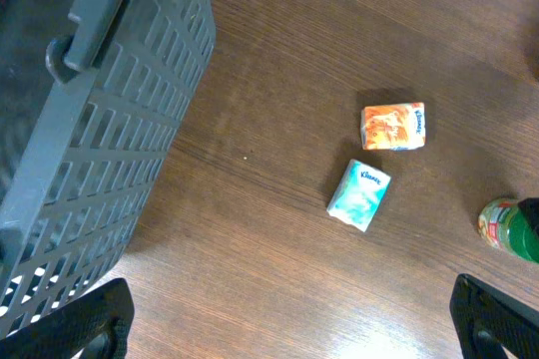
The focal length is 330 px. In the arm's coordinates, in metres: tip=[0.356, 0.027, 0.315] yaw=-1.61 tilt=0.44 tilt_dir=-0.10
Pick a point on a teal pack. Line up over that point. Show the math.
Teal pack: pixel (360, 190)
Spot straight below the gripper: (285, 203)
Error right in the image: about 0.090 m
Error up in the image: about 0.019 m
Image right, in the arm's axes = (cos(yaw), sin(yaw)) = (cos(-1.61), sin(-1.61)) = (-0.039, -0.999)
Image up, in the arm's axes = (-sin(yaw), cos(yaw)) = (0.999, -0.039)
Move = error right * image right + error up * image up = 0.090 * (-0.039, -0.999) + 0.019 * (0.999, -0.039) = (0.015, -0.091) m
New position = tip + move = (0.356, 0.027) + (0.015, -0.091) = (0.371, -0.064) m
Distance to move = sqrt(0.015^2 + (-0.091)^2) = 0.092 m
Lined up to begin with (within 0.02 m)? 0.092 >= 0.02, so no
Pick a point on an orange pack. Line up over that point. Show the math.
Orange pack: pixel (394, 123)
Spot straight below the gripper: (285, 203)
Error right in the image: about 0.131 m
Error up in the image: about 0.101 m
Image right, in the arm's axes = (cos(yaw), sin(yaw)) = (cos(-1.61), sin(-1.61)) = (-0.039, -0.999)
Image up, in the arm's axes = (-sin(yaw), cos(yaw)) = (0.999, -0.039)
Move = error right * image right + error up * image up = 0.131 * (-0.039, -0.999) + 0.101 * (0.999, -0.039) = (0.096, -0.135) m
New position = tip + move = (0.356, 0.027) + (0.096, -0.135) = (0.452, -0.108) m
Distance to move = sqrt(0.096^2 + (-0.135)^2) = 0.166 m
Lined up to begin with (within 0.02 m)? 0.166 >= 0.02, so no
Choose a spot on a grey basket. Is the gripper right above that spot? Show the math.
Grey basket: pixel (64, 184)
Spot straight below the gripper: (285, 203)
Error right in the image: about -0.136 m
Error up in the image: about 0.028 m
Image right, in the arm's axes = (cos(yaw), sin(yaw)) = (cos(-1.61), sin(-1.61)) = (-0.039, -0.999)
Image up, in the arm's axes = (-sin(yaw), cos(yaw)) = (0.999, -0.039)
Move = error right * image right + error up * image up = -0.136 * (-0.039, -0.999) + 0.028 * (0.999, -0.039) = (0.033, 0.135) m
New position = tip + move = (0.356, 0.027) + (0.033, 0.135) = (0.389, 0.162) m
Distance to move = sqrt(0.033^2 + 0.135^2) = 0.139 m
Lined up (within 0.02 m)? 0.139 >= 0.02, so no
